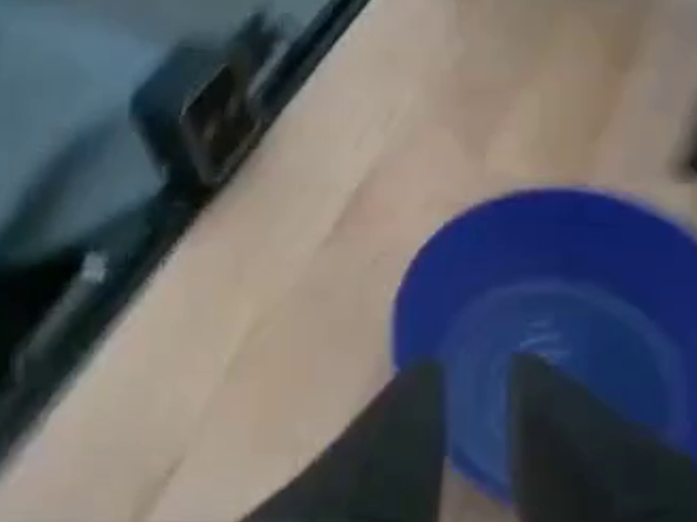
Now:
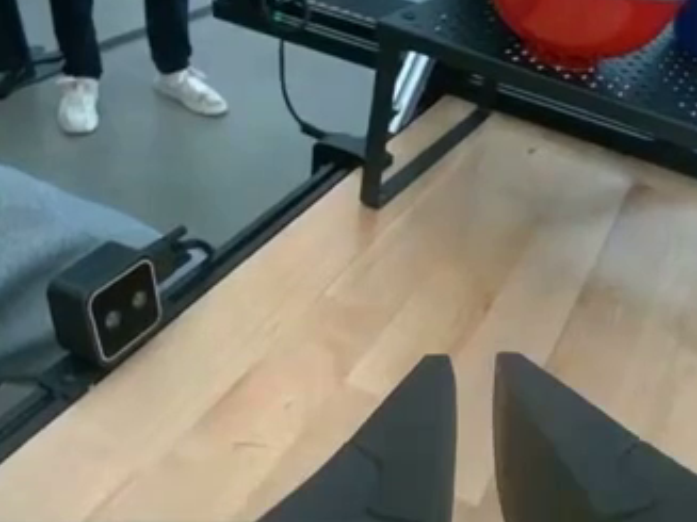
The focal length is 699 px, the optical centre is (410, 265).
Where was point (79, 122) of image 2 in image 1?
out of view
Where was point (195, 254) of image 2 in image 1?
[276, 47]
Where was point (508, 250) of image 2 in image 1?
out of view
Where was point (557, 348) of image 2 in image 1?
out of view
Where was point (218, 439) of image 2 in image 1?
[355, 253]
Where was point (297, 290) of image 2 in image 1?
[404, 69]
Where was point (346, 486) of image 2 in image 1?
on the gripper
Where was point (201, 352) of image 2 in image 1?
[312, 157]
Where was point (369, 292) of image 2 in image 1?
[489, 59]
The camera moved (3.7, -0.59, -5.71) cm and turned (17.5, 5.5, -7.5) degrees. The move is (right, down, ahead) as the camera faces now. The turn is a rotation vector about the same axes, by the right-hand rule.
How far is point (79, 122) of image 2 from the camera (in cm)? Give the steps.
Same point in image 1: out of view, so can't triangulate
Estimated depth: about 214.8 cm
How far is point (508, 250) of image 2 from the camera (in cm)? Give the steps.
Same point in image 1: out of view, so can't triangulate
Estimated depth: about 49.4 cm
